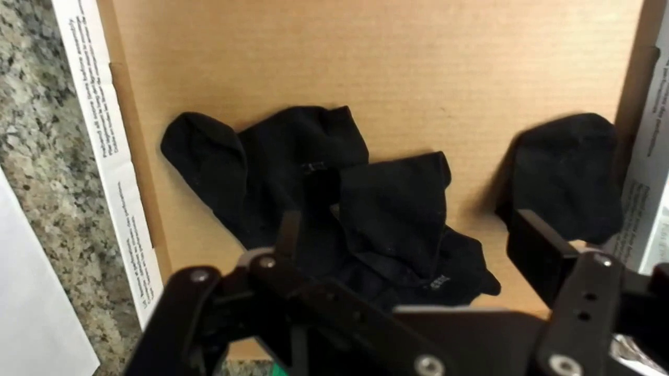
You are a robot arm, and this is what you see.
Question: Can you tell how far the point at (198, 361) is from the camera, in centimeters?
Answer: Roughly 8.3 cm.

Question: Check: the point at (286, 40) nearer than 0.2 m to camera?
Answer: Nope.

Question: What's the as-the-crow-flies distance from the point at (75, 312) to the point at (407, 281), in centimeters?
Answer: Roughly 31.2 cm.

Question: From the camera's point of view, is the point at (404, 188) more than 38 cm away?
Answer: Nope.

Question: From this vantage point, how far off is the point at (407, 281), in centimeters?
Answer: Roughly 32.4 cm.

